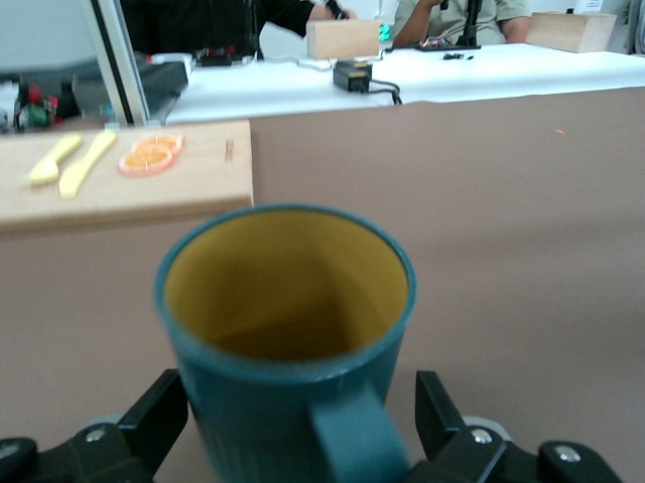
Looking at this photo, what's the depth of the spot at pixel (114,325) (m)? About 0.241 m.
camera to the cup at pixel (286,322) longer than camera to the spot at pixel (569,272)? No.
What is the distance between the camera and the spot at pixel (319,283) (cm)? About 16.5 cm.
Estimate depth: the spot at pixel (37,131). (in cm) About 61.4 cm.
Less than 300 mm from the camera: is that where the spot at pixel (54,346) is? Yes.
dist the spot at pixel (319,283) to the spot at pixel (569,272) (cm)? About 20.6 cm.
